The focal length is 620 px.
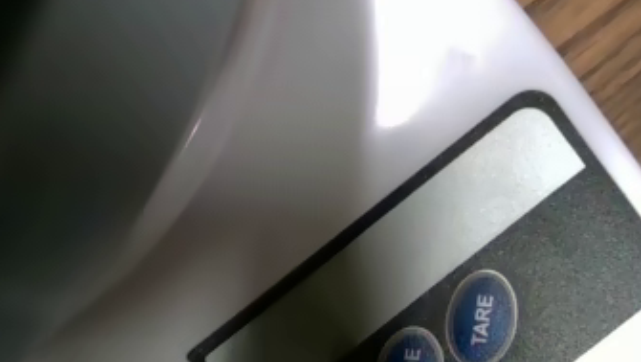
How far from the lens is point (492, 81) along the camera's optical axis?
9.4cm

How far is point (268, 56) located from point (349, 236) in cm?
3.0

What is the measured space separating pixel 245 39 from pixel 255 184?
0.074ft

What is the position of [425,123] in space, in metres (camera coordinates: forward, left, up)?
(0.094, -0.016, 0.009)

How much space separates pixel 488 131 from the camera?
0.09 meters

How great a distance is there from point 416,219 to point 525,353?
28 millimetres

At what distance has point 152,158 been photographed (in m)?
0.10

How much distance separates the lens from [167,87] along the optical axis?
101 millimetres

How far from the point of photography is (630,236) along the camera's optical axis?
0.306 ft

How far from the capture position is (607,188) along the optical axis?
93 millimetres

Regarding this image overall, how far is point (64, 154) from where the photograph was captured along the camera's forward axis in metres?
0.10

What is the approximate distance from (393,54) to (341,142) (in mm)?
16

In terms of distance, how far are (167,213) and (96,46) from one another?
0.096 ft

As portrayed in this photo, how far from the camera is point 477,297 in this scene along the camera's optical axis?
0.10 m

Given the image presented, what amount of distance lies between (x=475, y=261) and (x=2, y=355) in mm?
78

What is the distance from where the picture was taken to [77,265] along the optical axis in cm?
10.3

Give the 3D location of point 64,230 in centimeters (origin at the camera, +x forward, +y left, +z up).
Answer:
(10.4, 4.2, -0.8)

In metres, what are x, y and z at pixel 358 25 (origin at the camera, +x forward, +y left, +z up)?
(0.095, -0.006, 0.024)
